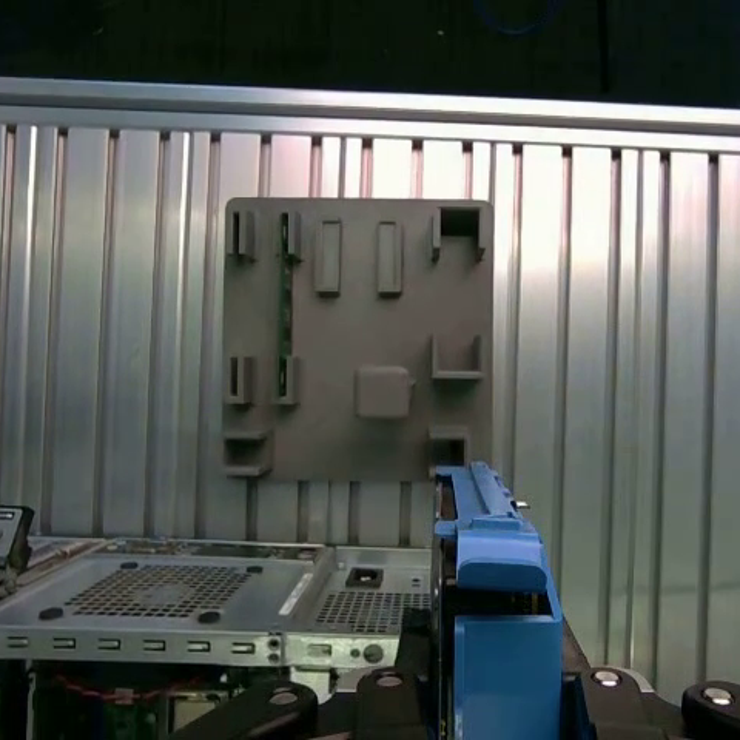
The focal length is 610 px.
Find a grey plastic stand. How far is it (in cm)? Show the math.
Position in the image: (358, 312)
Endpoints: (358, 201), (358, 480)
Size in pixels = 480 − 201 = 279 px
Actual size ≈ 21.4 cm
Distance from the camera = focal length × actual size / size in pixels = 610 × 21.4 / 279 = 46.8 cm
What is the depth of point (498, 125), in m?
0.481
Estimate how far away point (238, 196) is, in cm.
47.4
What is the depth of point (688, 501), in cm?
48.4
